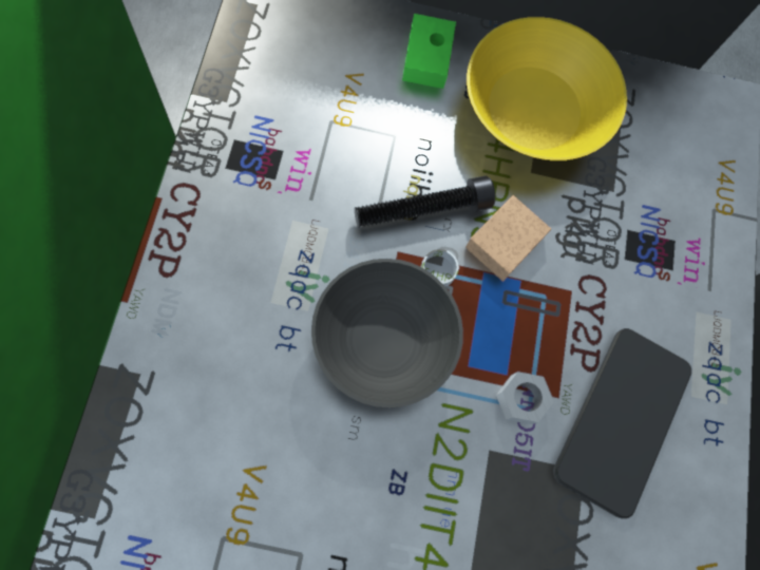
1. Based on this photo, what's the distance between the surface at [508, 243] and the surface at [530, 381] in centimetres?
12.3 centimeters
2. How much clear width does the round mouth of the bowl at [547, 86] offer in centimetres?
14.8 centimeters
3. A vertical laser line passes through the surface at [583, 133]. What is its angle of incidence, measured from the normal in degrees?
50 degrees
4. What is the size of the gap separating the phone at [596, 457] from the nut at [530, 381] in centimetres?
2.8 centimeters
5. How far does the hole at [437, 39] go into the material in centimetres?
1.2 centimeters
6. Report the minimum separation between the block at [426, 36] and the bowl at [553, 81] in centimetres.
2.5 centimeters
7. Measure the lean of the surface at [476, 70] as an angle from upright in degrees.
35 degrees
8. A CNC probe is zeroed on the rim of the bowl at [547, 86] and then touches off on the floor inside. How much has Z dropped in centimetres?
3.7 centimeters
